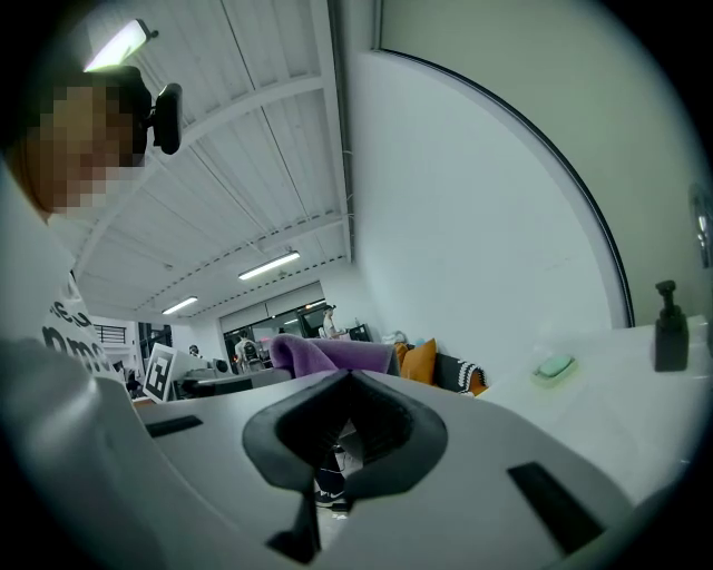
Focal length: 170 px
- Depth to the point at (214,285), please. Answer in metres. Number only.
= 3.085
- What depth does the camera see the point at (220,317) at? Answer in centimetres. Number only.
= 411.4
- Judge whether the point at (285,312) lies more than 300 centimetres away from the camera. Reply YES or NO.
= YES
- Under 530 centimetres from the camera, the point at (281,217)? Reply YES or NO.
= YES
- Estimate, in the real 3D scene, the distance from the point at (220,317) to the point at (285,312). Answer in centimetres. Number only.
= 214.4
